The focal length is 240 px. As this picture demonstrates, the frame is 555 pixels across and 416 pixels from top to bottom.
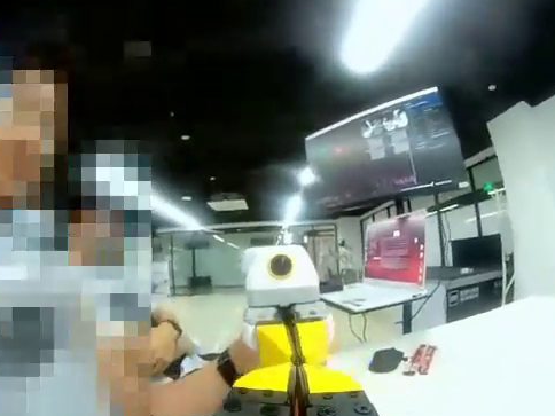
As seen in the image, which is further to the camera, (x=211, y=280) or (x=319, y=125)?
(x=211, y=280)

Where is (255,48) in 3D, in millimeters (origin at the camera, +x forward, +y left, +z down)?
(1725, 213, -1362)

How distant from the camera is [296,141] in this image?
3211 mm

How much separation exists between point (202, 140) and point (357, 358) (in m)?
3.11

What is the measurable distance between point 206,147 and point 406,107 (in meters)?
2.93

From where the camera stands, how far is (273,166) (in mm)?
3897

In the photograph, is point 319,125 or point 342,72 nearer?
point 342,72

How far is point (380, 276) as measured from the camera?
782mm

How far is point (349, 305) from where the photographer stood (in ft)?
1.86

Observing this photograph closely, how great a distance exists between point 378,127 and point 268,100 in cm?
191.7

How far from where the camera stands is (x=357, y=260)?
474.9 cm

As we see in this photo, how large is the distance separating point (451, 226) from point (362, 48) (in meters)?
3.60

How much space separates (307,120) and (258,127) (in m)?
0.60

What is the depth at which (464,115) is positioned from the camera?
214.0cm

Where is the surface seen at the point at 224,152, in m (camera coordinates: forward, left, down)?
(3.398, 0.767, -0.808)

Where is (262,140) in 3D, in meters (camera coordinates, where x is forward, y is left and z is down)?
(3.163, 0.214, -0.910)

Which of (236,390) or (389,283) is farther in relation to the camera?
(389,283)

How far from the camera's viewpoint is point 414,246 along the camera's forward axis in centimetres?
64.5

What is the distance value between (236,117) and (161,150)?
1.26 m

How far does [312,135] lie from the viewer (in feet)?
3.31

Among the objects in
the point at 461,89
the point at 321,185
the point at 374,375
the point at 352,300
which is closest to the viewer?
the point at 374,375

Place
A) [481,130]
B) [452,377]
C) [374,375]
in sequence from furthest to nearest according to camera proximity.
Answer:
[481,130] → [374,375] → [452,377]

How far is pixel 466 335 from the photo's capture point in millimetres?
449
